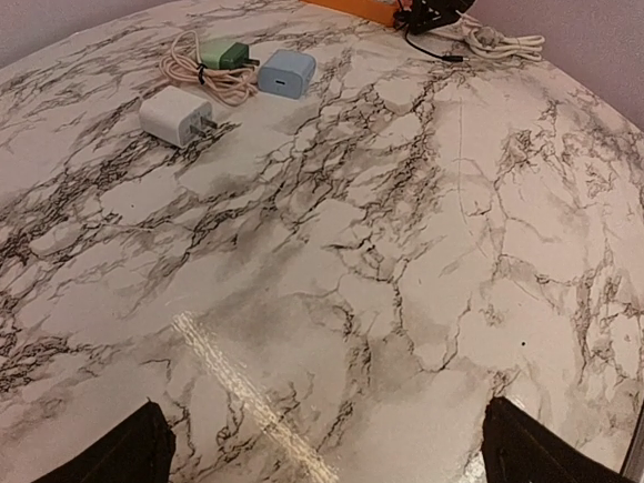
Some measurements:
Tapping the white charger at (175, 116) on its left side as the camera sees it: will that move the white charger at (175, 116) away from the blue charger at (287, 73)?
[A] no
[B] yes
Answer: A
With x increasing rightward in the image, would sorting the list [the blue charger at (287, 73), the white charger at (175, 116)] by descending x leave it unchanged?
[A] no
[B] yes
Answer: B
